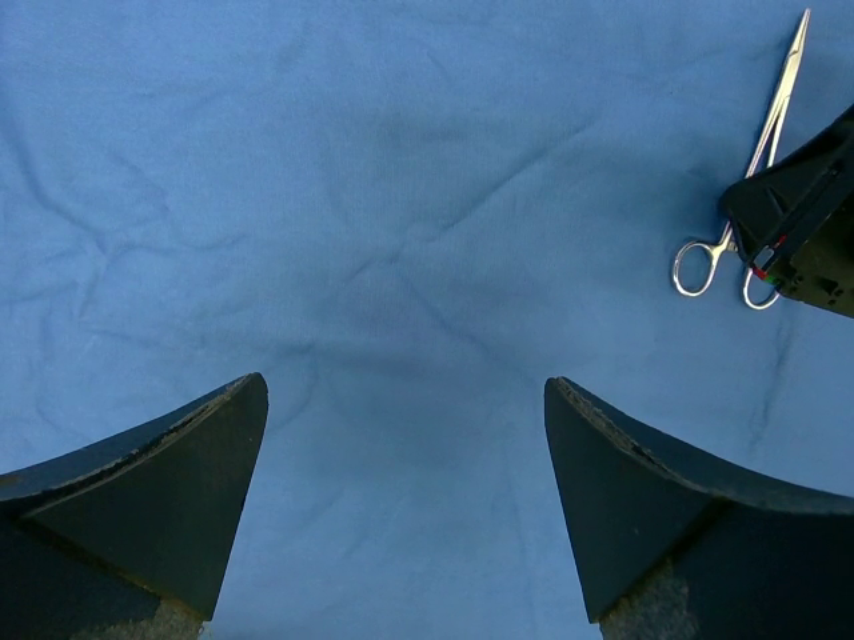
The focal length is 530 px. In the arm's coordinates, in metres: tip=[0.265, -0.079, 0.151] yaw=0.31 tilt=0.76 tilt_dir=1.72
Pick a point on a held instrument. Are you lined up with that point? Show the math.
Held instrument: pixel (767, 134)
Where the gripper would land if it went straight down: (381, 322)
Error right in the picture ≈ 0.214 m
Error up in the picture ≈ 0.104 m
Picture right, in the arm's axes = (cos(yaw), sin(yaw)) = (cos(0.31), sin(0.31)) = (0.952, 0.305)
Picture up, in the arm's axes = (-sin(yaw), cos(yaw)) = (-0.305, 0.952)
Move = error right × picture right + error up × picture up = 0.214 × (0.952, 0.305) + 0.104 × (-0.305, 0.952) = (0.172, 0.164) m
Target = tip + move = (0.265, -0.079) + (0.172, 0.164) = (0.437, 0.085) m
Distance to move = √(0.172² + 0.164²) = 0.238 m
Lined up (within 0.02 m)? 0.238 ≥ 0.02, so no
